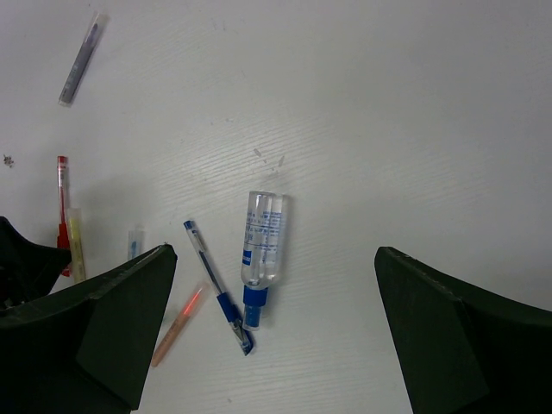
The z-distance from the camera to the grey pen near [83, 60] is 0.40 meters.
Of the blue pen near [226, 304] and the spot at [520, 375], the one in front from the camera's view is the spot at [520, 375].
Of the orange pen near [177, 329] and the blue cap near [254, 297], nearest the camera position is the blue cap.
